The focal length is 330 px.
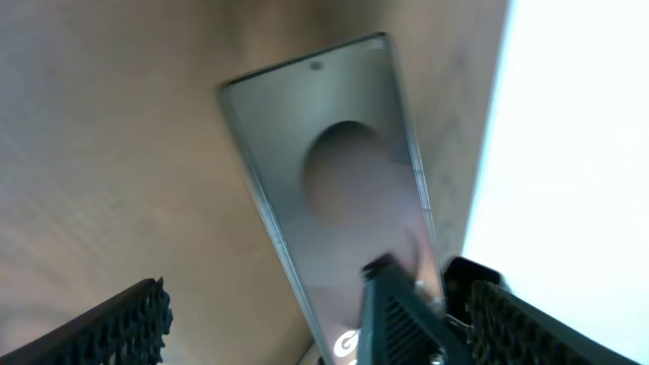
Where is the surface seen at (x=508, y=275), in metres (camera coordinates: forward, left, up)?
(0.713, -0.395, -0.201)

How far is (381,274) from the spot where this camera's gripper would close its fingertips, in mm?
61

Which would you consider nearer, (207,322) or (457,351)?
(457,351)

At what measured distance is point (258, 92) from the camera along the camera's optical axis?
0.354ft

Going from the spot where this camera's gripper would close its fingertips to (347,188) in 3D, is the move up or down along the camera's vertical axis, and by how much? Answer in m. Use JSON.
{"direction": "up", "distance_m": 0.032}

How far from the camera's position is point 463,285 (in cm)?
21.5

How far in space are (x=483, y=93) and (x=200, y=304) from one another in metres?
0.439

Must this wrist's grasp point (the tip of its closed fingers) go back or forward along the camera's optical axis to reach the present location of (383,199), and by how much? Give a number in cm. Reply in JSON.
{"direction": "forward", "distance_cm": 4.9}

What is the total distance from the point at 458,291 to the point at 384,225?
0.104 meters

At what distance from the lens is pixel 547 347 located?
0.209 feet

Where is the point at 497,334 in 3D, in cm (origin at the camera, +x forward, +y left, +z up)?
(8.1, -4.2, -3.8)

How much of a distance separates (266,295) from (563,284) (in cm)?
55.5

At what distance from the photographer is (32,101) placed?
0.558ft

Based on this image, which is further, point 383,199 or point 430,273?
point 430,273

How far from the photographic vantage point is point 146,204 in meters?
0.237

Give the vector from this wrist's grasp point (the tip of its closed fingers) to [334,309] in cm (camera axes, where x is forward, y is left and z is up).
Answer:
(4.8, -0.4, -2.1)

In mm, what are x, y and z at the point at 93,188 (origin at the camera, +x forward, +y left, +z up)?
(209, 150, -3)

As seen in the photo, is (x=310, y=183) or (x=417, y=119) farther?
(x=417, y=119)

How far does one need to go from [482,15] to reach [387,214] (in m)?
0.326

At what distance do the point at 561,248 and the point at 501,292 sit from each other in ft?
1.967

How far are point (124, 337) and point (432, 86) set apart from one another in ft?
1.216

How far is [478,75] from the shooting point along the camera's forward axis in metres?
0.422

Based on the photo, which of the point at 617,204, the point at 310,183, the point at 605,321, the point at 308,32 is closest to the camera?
the point at 310,183

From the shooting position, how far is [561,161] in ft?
1.555

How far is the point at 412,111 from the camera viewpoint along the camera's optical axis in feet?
1.225

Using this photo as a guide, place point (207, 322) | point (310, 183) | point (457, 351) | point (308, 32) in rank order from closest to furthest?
1. point (310, 183)
2. point (457, 351)
3. point (308, 32)
4. point (207, 322)

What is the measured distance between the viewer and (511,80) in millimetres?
458
